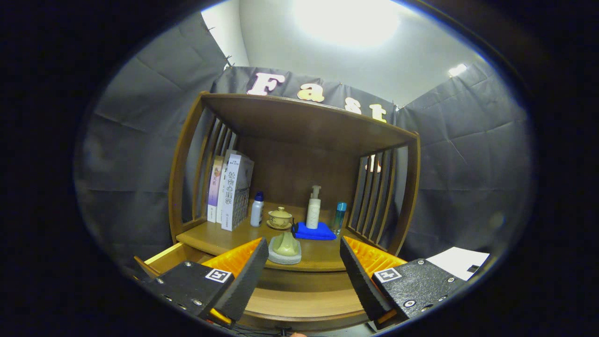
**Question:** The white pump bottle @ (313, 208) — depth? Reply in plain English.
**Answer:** The image puts the white pump bottle @ (313, 208) at a depth of 52 centimeters.

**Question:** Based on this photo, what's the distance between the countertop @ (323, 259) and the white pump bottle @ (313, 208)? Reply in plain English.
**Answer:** As the crow flies, the countertop @ (323, 259) to the white pump bottle @ (313, 208) is 23 centimeters.

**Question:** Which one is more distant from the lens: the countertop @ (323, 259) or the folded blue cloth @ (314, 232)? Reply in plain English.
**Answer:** Given the countertop @ (323, 259) and the folded blue cloth @ (314, 232), the farther one from the lens is the folded blue cloth.

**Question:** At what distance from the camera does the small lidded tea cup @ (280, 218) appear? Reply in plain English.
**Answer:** The camera sees the small lidded tea cup @ (280, 218) at a depth of 47 centimeters.

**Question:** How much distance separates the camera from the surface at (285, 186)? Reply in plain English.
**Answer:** In camera coordinates, the surface at (285, 186) has a depth of 60 centimeters.

